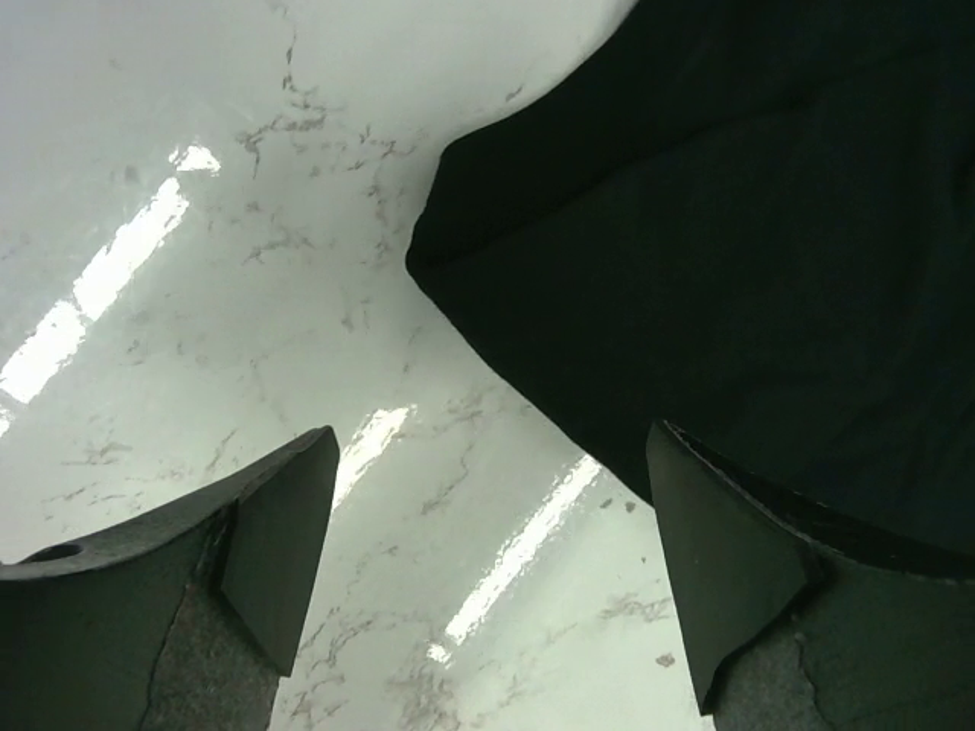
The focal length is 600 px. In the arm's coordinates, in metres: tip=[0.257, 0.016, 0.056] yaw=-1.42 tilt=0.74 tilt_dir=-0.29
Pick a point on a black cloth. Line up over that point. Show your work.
Black cloth: pixel (716, 239)
Going straight down, the gripper lands at: (434, 392)
Error right in the image: about 0.106 m
Error up in the image: about 0.049 m
Image right, in the arm's axes = (cos(yaw), sin(yaw)) = (cos(-1.42), sin(-1.42)) = (0.150, -0.989)
Image up, in the arm's axes = (-sin(yaw), cos(yaw)) = (0.989, 0.150)
Move = error right * image right + error up * image up = 0.106 * (0.150, -0.989) + 0.049 * (0.989, 0.150) = (0.064, -0.097) m
Target = tip + move = (0.257, 0.016) + (0.064, -0.097) = (0.321, -0.081) m
Distance to move = sqrt(0.064^2 + (-0.097)^2) = 0.116 m
Lined up before moving (within 0.02 m)? 0.116 >= 0.02, so no
